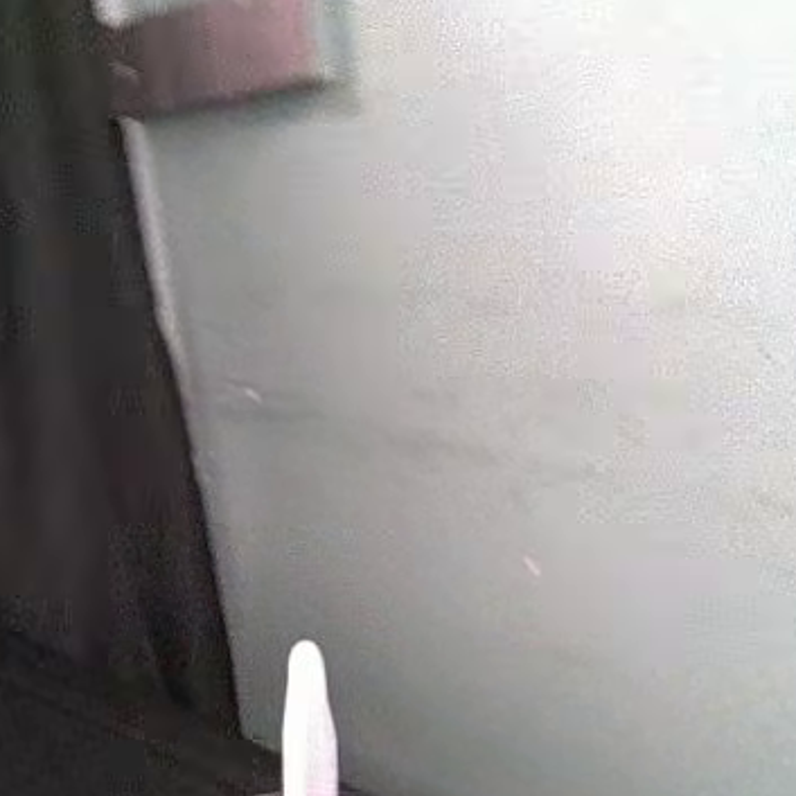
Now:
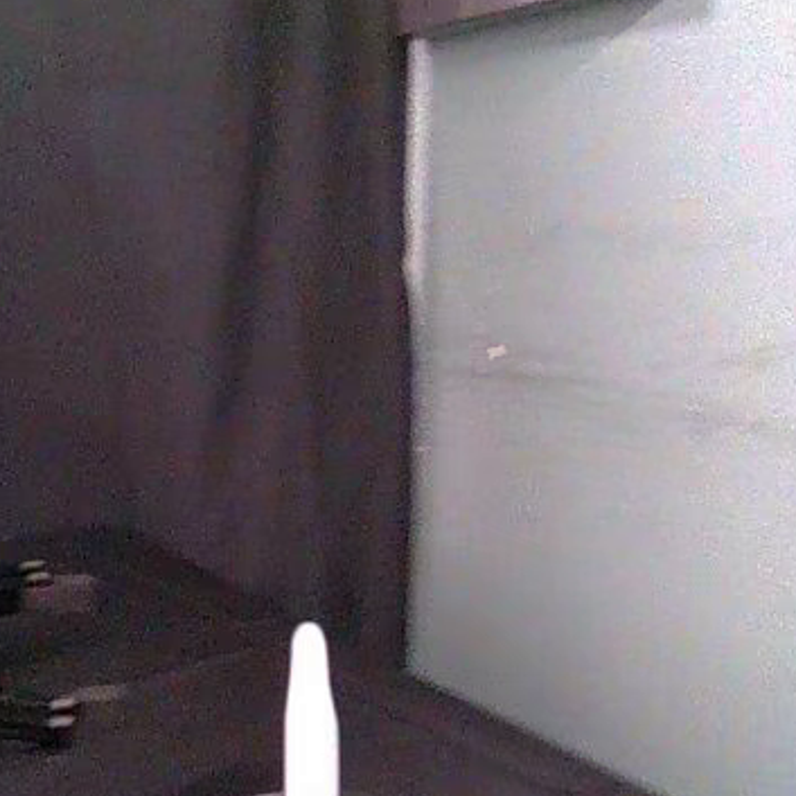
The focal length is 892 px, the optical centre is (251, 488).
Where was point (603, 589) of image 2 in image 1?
[369, 587]
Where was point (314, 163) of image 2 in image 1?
[57, 247]
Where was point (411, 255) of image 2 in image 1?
[161, 309]
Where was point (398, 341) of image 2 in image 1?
[164, 393]
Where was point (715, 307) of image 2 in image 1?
[407, 351]
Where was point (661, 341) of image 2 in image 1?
[373, 380]
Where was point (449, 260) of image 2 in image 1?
[197, 314]
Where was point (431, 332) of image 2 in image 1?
[195, 377]
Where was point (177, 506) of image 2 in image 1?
out of view
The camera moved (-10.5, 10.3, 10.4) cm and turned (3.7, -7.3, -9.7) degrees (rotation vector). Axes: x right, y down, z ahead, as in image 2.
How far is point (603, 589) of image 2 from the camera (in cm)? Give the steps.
Same point in image 1: (369, 587)
Lens distortion: small
Corrected for the turn = (369, 587) rotated by (-3.7, 7.3, 9.7) degrees = (464, 678)
Shift in x = 464 - 603 = -139 px
Pixels from centre = 464 - 251 = 213 px
Depth = (focal length * move right - pixels from centre * move ahead) / shift = (892 * (-10.5) - 213 * 10.4) / (-139) = (-9366 - 2215.2) / (-139) = -11581.2 / (-139) = 83.3 cm
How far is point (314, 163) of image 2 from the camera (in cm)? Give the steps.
Same point in image 1: (57, 247)
Lens distortion: small
Corrected for the turn = (57, 247) rotated by (-3.7, 7.3, 9.7) degrees = (212, 292)
Shift in y = 292 - 163 = 129 px
Pixels from centre = 292 - 488 = -196 px
Depth = (focal length * move down - pixels from centre * move ahead) / shift = (892 * 10.3 - (-196) * 10.4) / 129 = (9187.6 - (-2038.4)) / 129 = 11226 / 129 = 87.0 cm
